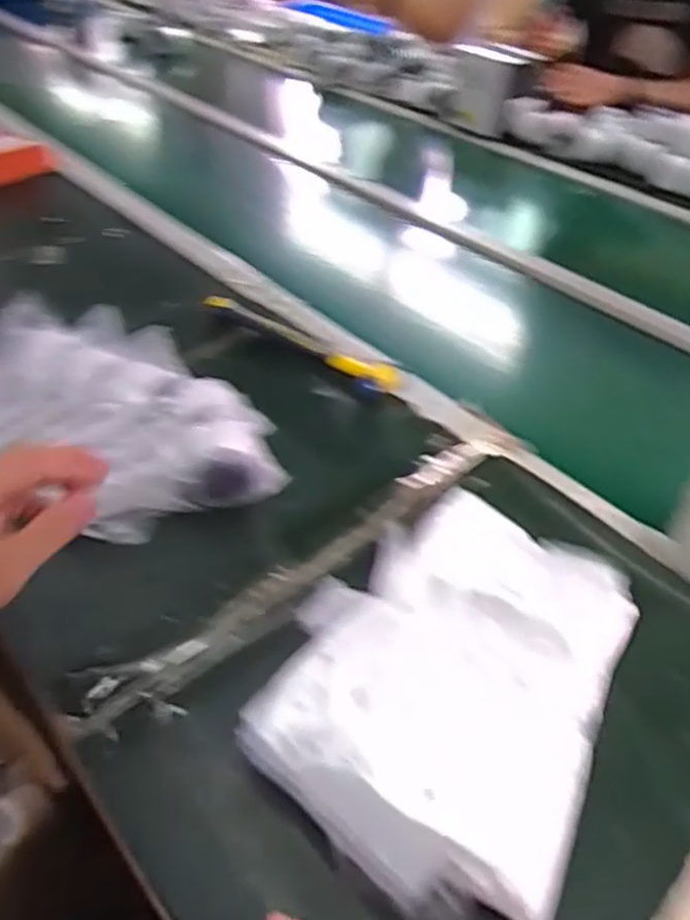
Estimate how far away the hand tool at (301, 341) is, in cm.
77.9
